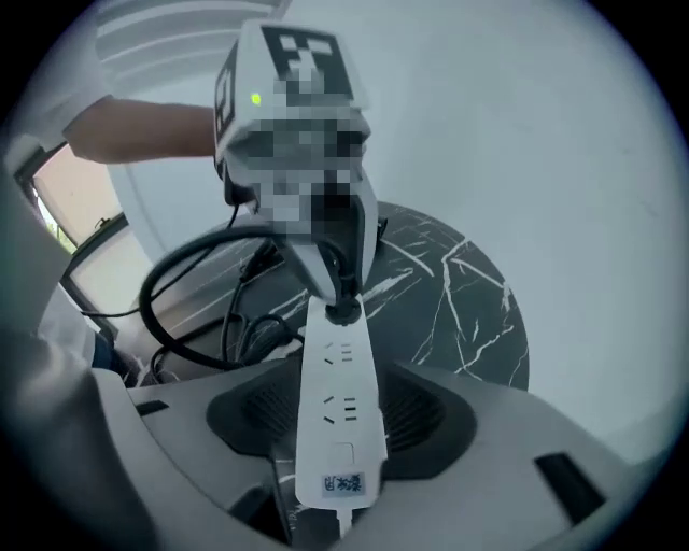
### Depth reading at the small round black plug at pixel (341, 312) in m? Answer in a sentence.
The distance between the camera and the small round black plug at pixel (341, 312) comes out to 0.141 m.

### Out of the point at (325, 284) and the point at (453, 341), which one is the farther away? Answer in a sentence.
Comparing how far the point at (325, 284) and the point at (453, 341) are from the camera, the farther is the point at (453, 341).

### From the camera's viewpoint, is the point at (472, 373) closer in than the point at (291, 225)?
no

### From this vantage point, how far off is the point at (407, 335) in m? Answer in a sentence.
The depth at the point at (407, 335) is 0.164 m.

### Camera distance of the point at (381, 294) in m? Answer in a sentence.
The depth of the point at (381, 294) is 0.210 m.

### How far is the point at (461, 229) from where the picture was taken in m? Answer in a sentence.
The point at (461, 229) lies at roughly 0.405 m from the camera.

